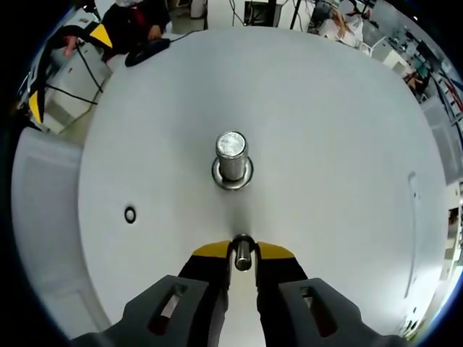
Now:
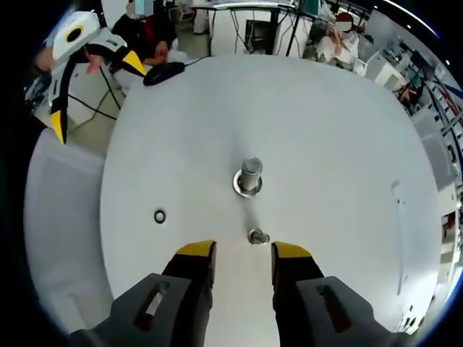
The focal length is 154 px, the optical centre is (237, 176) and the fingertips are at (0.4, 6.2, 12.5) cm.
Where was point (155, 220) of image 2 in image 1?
[125, 219]
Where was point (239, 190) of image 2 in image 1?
[221, 181]
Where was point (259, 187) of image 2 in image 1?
[249, 177]
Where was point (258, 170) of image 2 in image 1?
[239, 153]
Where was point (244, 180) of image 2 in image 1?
[225, 168]
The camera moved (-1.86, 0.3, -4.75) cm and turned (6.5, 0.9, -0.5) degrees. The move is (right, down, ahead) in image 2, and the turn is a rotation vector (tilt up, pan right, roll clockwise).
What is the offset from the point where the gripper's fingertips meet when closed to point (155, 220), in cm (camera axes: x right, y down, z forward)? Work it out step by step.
Match in image 1: (125, 219)
Lens distortion: too large to triangulate
Depth by eye ≈ 18.2 cm
Right of the camera ≈ -11.1 cm
Down from the camera ≈ 5.9 cm
From the fingertips = (right, down, depth) − fingertips = (-11.1, 5.9, 18.2) − (0.4, 6.2, 12.5) = (-11.5, -0.3, 5.7) cm
Between the fingers? no
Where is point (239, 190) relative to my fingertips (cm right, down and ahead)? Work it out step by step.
Match in image 1: (221, 181)
Lens distortion: small
Without the rotation = (221, 181) rotated by (-6.5, -0.9, 0.5) degrees = (218, 199)
Disparity in x = 218 − 239 = -21 px
Pixels from centre = 218 − 237 = -19 px
Depth = (focal length × move right − pixels from centre × move ahead) ÷ disparity = (154 × (-1.86) − (-19) × (-4.75)) ÷ (-21) = (-286.44 − 90.25) ÷ (-21) = -376.69 ÷ (-21) = 17.9 cm
Right of the camera = (x − centre x) × depth ÷ focal length = (239 − 237) × 17.9 ÷ 154 = 0.2 cm
Down from the camera = (y − centre y) × depth ÷ focal length = (190 − 176) × 17.9 ÷ 154 = 1.6 cm
From the fingertips = (right, down, depth) − fingertips = (0.2, 1.6, 17.9) − (0.4, 6.2, 12.5) = (-0.2, -4.6, 5.4) cm
Between the fingers? no
